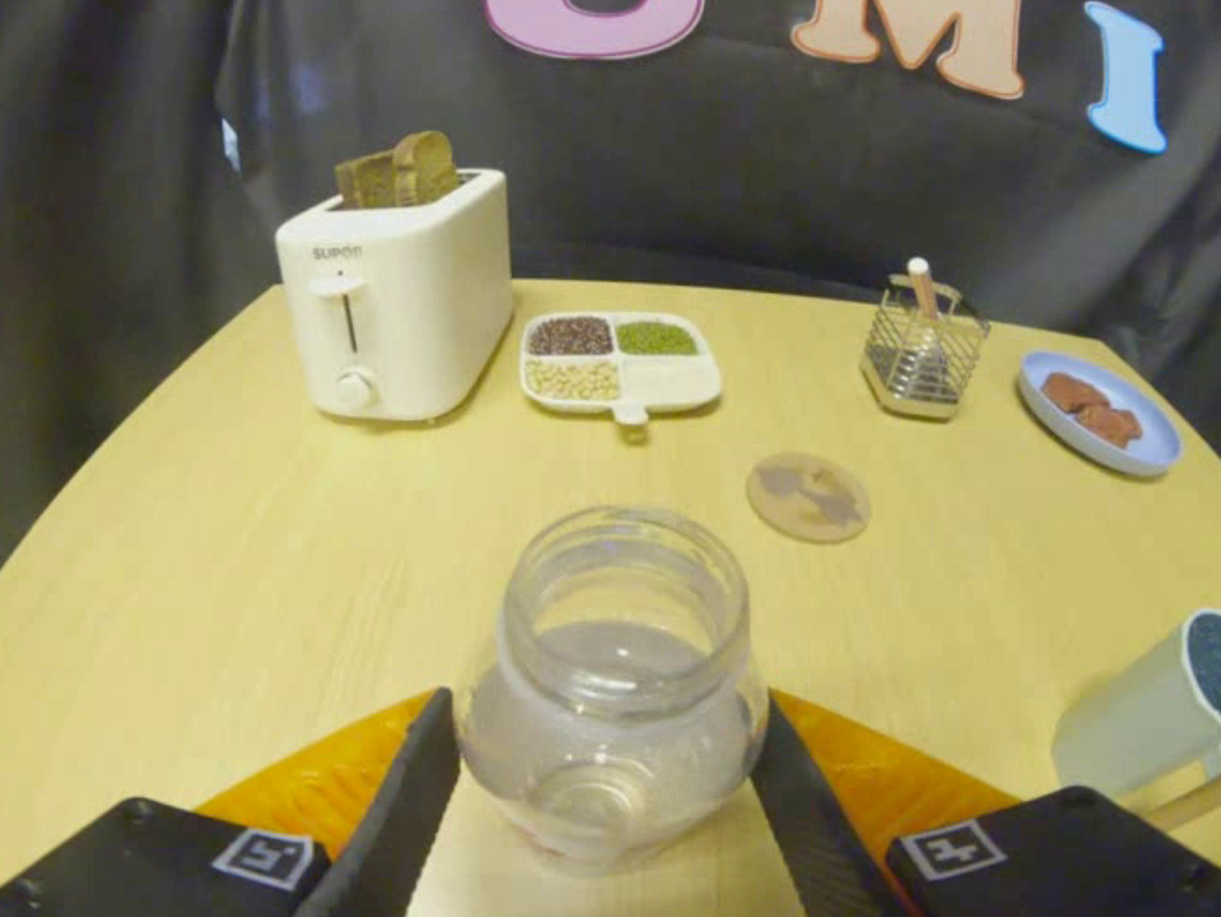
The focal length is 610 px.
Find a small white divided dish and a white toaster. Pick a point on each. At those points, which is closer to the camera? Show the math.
Small white divided dish: pixel (663, 381), depth ≈ 44.3 cm
White toaster: pixel (389, 269), depth ≈ 31.7 cm
Compare the depths: 31.7 < 44.3
Closer: white toaster
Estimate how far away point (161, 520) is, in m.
0.311
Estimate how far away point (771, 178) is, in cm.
63.6
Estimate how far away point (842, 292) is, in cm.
73.5
